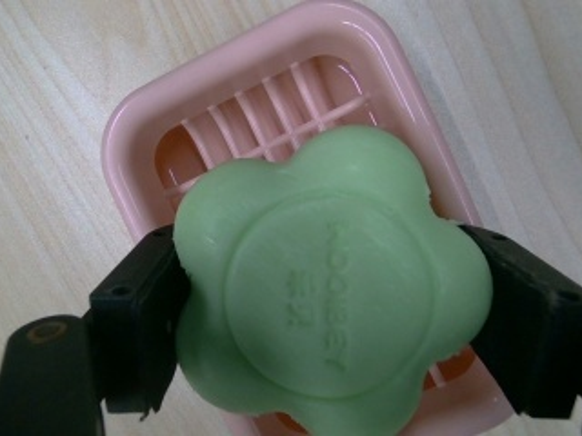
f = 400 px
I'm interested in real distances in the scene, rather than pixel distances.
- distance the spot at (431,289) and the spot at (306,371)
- approx. 3 centimetres
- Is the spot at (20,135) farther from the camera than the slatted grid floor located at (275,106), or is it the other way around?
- the spot at (20,135)
